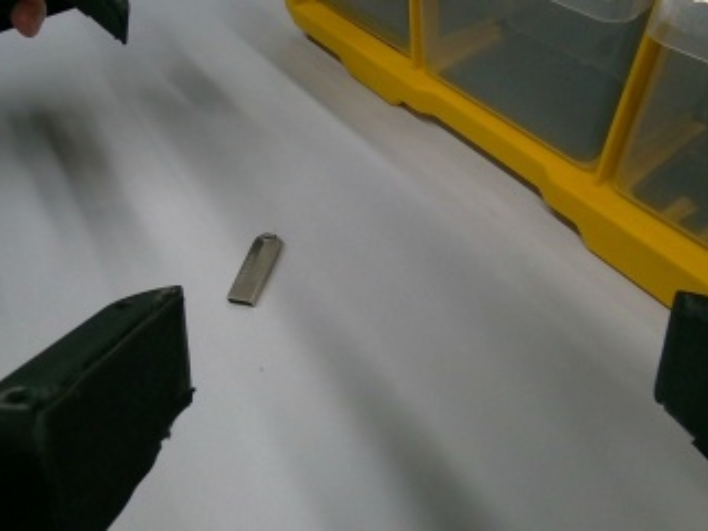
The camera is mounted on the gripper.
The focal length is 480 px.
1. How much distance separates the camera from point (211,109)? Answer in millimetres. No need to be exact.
Point (211,109) is at a depth of 312 mm.
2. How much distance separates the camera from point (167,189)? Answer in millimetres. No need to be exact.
Point (167,189) is at a depth of 270 mm.
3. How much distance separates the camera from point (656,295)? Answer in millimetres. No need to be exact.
Point (656,295) is at a depth of 185 mm.
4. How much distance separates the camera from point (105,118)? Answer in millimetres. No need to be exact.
Point (105,118) is at a depth of 322 mm.
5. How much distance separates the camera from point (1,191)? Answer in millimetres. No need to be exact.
Point (1,191) is at a depth of 288 mm.
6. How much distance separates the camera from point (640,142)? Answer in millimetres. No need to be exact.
Point (640,142) is at a depth of 171 mm.
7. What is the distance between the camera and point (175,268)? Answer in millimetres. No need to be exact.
The distance between the camera and point (175,268) comes out to 232 mm.
